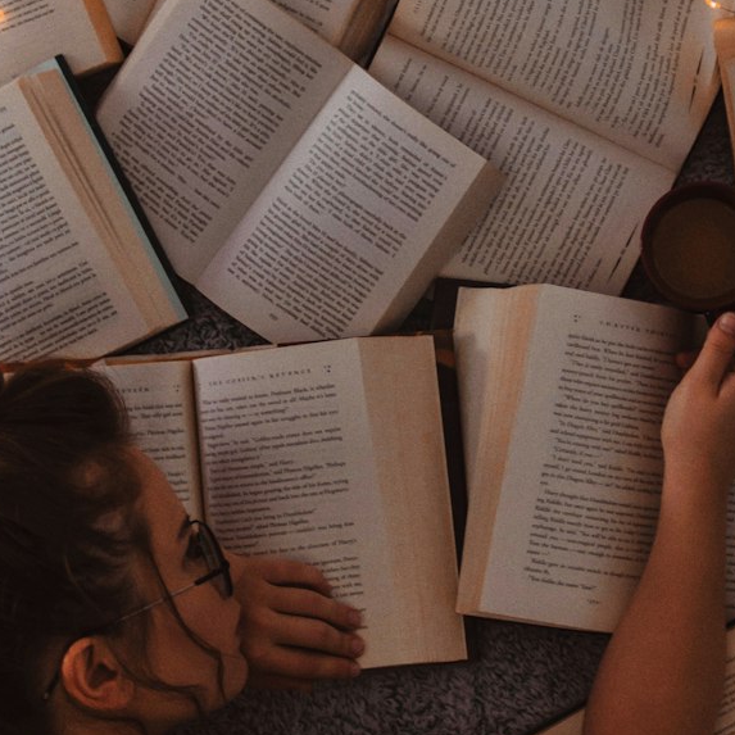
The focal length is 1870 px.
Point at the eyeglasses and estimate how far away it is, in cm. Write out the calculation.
Location: (211, 572)
Edges: (40, 697), (219, 548)
Size in pixels = √((219 − 40)² + (697 − 548)²) = 233 px
Actual size ≈ 11.6 cm
Depth = focal length × actual size ÷ size in pixels = 1870 × 11.6 ÷ 233 = 93.1 cm
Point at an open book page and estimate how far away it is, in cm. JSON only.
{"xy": [609, 462], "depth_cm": 104.5}
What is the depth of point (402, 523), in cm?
104.5
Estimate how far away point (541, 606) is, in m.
1.037
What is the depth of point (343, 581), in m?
1.046
